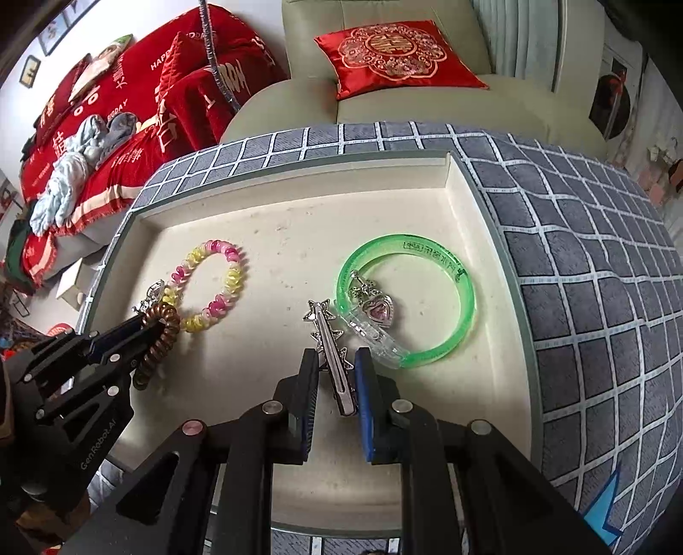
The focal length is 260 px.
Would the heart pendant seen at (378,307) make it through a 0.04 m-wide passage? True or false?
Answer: True.
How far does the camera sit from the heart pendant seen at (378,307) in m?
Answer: 0.139 m.
